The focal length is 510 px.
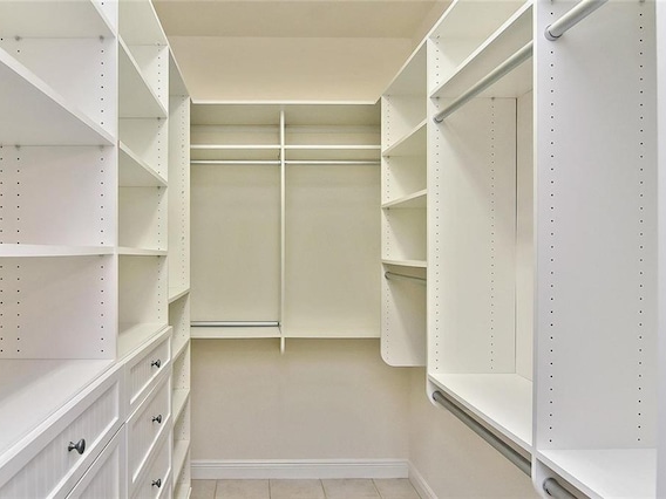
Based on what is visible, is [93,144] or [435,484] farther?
[435,484]

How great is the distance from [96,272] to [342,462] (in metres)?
2.30

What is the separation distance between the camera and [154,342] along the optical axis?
1.79 meters

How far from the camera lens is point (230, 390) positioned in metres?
3.15

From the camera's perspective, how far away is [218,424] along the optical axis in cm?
314

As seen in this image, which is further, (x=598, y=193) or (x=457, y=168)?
(x=457, y=168)

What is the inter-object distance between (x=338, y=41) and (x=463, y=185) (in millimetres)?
1687

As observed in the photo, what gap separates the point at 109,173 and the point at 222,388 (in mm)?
2059

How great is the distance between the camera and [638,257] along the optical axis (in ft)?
3.89

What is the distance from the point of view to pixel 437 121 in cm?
193

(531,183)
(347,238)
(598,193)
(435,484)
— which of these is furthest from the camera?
(347,238)

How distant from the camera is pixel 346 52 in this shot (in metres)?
3.19

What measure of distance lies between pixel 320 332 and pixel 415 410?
0.75 metres

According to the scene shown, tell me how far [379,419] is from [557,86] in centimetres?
249

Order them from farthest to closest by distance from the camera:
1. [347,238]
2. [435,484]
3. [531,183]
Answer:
[347,238] > [435,484] > [531,183]

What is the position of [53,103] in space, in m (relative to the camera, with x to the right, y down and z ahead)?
(-0.57, -0.30, 1.02)

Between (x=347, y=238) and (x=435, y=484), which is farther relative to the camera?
(x=347, y=238)

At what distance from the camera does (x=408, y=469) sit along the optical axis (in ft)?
10.4

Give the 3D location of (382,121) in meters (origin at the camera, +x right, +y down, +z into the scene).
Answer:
(0.26, -0.68, 2.71)

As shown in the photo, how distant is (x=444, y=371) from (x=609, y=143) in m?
1.04

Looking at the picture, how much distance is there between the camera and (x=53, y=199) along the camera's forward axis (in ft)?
4.49

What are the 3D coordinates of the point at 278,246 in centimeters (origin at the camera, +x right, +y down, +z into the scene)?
(-34, -2, 318)

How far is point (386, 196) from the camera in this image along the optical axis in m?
2.69
